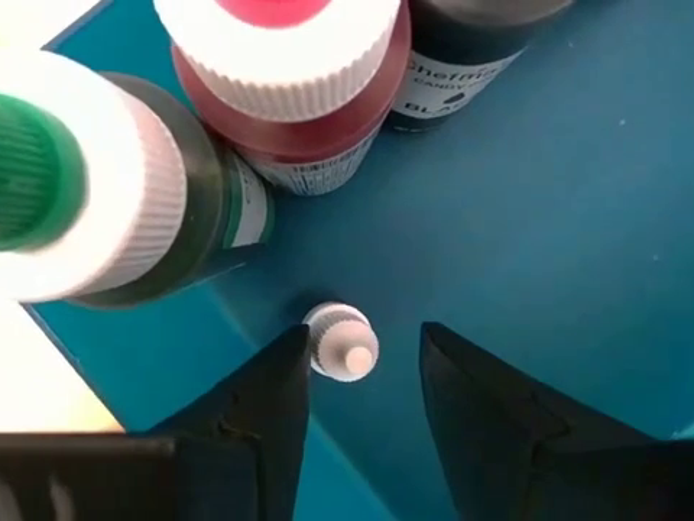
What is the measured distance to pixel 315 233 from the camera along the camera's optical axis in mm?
143

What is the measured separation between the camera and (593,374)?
152 millimetres

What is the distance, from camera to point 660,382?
0.153 m

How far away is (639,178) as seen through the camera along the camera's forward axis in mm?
148

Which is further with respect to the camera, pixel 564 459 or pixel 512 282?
pixel 512 282

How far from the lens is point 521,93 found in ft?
0.470

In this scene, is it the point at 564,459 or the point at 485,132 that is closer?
the point at 564,459

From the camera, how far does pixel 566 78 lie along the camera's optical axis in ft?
0.471

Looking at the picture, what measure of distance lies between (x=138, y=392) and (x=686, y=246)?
0.585 feet

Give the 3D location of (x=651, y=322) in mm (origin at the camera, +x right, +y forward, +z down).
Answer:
(96, 151, 19)

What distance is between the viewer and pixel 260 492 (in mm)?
61

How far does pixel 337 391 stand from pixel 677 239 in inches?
4.58

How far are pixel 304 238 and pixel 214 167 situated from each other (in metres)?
0.076

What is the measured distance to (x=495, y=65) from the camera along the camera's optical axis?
0.089 m

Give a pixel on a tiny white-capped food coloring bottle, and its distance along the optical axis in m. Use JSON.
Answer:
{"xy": [340, 348], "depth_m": 0.116}

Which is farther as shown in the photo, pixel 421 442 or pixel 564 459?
pixel 421 442

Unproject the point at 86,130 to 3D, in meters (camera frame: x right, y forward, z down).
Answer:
(-0.027, 0.046, -0.013)

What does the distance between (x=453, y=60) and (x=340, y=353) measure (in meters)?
0.070
